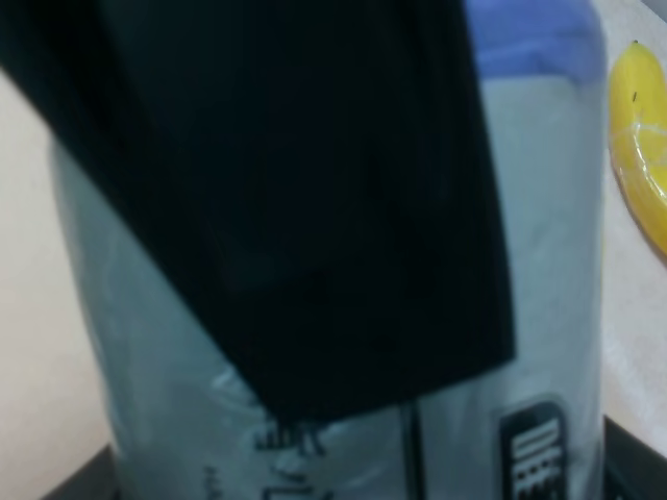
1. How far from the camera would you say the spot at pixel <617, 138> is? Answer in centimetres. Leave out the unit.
41.5
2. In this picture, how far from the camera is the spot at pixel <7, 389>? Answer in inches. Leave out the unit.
13.3
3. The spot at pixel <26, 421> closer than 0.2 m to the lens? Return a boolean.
false
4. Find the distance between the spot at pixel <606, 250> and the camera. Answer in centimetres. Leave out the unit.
40.5
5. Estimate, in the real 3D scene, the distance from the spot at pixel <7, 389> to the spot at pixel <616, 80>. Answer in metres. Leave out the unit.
0.414
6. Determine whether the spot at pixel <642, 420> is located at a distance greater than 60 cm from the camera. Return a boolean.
false
